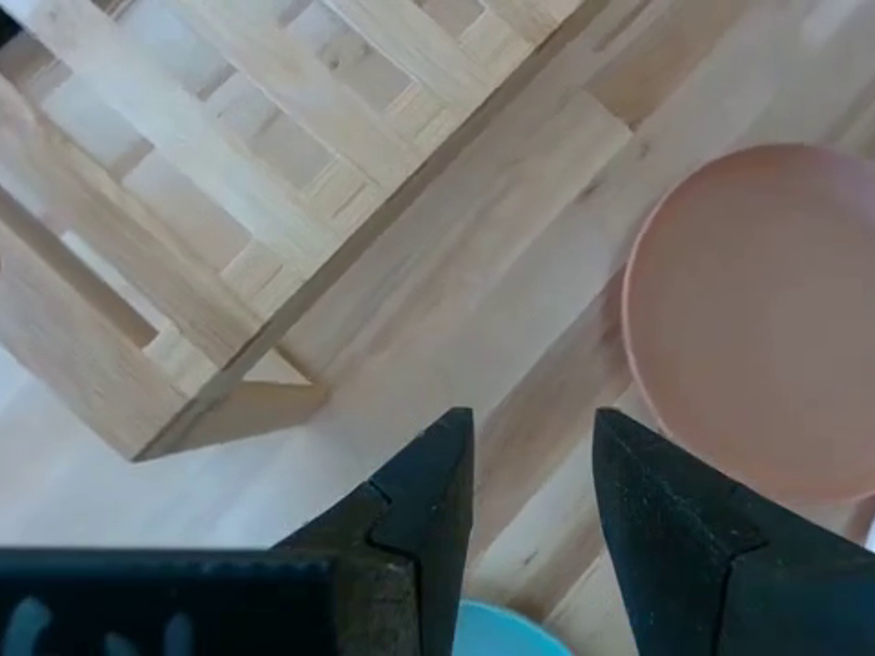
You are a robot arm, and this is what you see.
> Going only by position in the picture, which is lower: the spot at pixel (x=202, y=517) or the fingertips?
The spot at pixel (x=202, y=517).
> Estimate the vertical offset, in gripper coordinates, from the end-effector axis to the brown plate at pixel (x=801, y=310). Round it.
Down: 4 cm.
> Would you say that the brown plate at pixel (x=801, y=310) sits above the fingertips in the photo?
Yes.
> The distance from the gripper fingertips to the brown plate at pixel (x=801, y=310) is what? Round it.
Roughly 27 cm.
